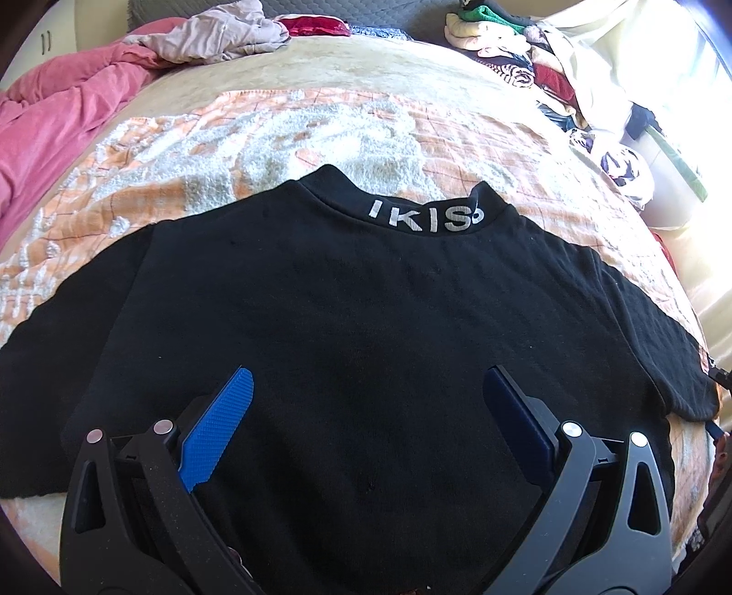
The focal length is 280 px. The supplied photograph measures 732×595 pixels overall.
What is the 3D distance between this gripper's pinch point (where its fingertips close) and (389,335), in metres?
0.02

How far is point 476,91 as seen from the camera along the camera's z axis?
1.678 ft

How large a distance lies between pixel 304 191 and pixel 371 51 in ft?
2.85

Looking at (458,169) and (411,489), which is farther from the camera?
(458,169)

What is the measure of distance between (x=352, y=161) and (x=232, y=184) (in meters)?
0.11

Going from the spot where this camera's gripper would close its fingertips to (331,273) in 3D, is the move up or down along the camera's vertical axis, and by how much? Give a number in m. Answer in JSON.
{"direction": "up", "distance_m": 0.044}

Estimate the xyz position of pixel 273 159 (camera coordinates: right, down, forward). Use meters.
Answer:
(-0.077, -0.111, 0.211)

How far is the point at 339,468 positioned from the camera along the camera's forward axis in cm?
10.1

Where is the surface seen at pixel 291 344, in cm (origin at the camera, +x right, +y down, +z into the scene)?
(-3.4, 2.4, 12.5)

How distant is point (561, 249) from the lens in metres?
0.20

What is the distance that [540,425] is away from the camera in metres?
0.07

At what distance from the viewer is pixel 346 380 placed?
0.397 feet

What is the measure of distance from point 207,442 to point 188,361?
0.05 meters

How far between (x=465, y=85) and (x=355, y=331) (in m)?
0.71

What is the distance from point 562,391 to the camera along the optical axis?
127 millimetres

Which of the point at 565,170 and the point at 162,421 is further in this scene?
the point at 565,170

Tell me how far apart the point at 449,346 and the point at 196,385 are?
12.1cm

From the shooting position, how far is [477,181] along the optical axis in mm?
249

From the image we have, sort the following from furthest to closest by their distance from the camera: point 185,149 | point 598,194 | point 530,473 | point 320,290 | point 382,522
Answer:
point 598,194 > point 185,149 > point 320,290 > point 382,522 > point 530,473

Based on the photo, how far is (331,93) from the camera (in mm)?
338

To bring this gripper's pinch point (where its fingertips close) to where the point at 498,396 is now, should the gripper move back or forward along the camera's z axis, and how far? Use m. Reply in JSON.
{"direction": "back", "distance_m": 0.040}

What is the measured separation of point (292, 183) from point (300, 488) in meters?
0.17

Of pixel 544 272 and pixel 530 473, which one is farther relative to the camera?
pixel 544 272

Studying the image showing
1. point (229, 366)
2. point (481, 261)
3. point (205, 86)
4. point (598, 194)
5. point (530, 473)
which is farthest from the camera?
point (205, 86)

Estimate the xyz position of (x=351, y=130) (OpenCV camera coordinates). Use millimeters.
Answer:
(-15, -173, 269)

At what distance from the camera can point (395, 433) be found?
11.1cm

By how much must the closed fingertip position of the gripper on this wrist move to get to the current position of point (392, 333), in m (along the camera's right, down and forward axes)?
(0.014, -0.015, 0.005)
